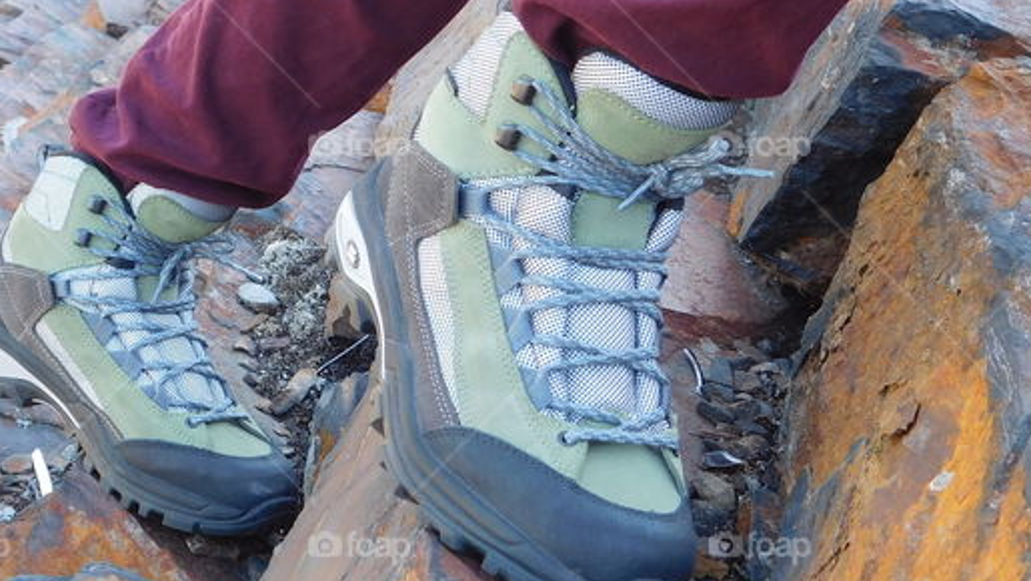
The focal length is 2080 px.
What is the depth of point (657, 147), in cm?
83.1
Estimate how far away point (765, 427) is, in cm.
97.7
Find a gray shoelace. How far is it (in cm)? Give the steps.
Pixel: (575, 285)
Edges: (547, 89), (611, 441)
Size in the image = sqrt((611 - 547)**2 + (441 - 89)**2) = 358 px
True size ~ 14.8 cm
Distance from the camera = focal length * true size / size in the image = 2080 * 14.8 / 358 = 86.0 cm
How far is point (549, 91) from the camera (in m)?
0.85
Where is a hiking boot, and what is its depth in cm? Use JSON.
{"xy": [535, 321], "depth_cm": 86.8}
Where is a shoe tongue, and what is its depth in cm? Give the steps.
Pixel: (641, 111)
Edges: (575, 89), (713, 135)
Size in the image = sqrt((713 - 575)**2 + (135 - 89)**2) = 145 px
True size ~ 5.7 cm
Distance from the camera = focal length * true size / size in the image = 2080 * 5.7 / 145 = 81.8 cm
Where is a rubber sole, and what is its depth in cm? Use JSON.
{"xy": [437, 487], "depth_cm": 84.1}
